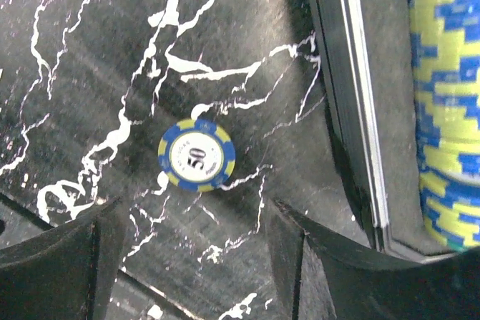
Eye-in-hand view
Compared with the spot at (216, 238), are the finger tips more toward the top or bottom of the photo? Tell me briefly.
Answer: The finger tips are nearer the top of the photo than the spot at (216, 238).
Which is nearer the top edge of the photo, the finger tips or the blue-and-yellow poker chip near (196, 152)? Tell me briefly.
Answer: The blue-and-yellow poker chip near (196, 152) is closer to the top edge than the finger tips.
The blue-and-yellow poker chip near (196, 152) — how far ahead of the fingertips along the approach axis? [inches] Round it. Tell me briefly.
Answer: Around 1 inch forward.
